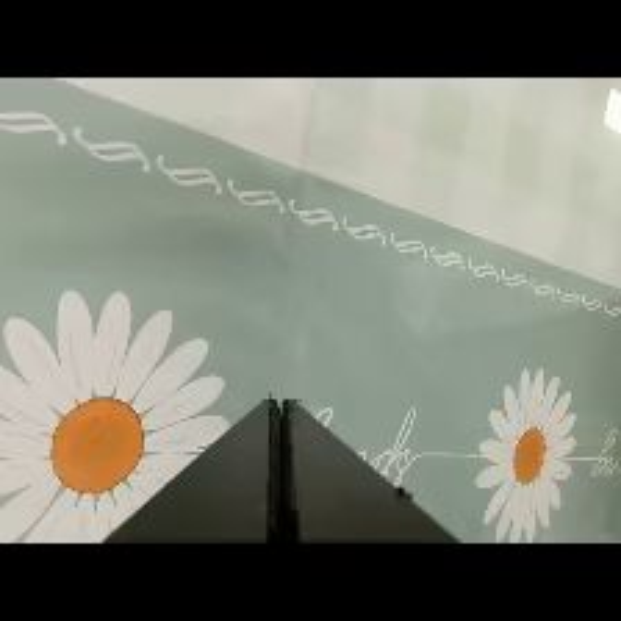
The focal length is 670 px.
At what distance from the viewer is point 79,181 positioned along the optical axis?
247mm

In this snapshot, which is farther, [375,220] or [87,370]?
[375,220]

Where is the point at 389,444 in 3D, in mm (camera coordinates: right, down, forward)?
(54, 67, 362)

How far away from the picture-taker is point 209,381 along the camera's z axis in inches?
11.36

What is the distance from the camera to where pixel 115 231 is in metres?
0.257

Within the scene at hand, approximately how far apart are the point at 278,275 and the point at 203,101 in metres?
0.083

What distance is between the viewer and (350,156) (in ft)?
1.081

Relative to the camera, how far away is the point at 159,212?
10.56 inches

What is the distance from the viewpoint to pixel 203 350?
11.25 inches

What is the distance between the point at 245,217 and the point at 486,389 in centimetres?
20.5

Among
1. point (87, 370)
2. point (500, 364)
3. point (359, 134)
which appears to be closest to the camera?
point (87, 370)

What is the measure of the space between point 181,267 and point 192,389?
52mm

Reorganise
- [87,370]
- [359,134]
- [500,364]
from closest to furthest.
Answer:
1. [87,370]
2. [359,134]
3. [500,364]

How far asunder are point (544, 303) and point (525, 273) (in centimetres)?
3.2

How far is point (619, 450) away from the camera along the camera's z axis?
1.723 ft

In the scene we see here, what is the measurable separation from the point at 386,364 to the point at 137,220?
159mm

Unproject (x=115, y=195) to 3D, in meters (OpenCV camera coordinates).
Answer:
(-0.067, -0.049, 0.256)

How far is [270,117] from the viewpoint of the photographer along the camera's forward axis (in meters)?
0.298

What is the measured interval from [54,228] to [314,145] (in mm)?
131

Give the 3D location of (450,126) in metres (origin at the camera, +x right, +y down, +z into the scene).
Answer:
(0.090, -0.110, 0.374)

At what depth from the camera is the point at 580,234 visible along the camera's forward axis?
1.535ft

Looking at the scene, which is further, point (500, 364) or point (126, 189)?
point (500, 364)
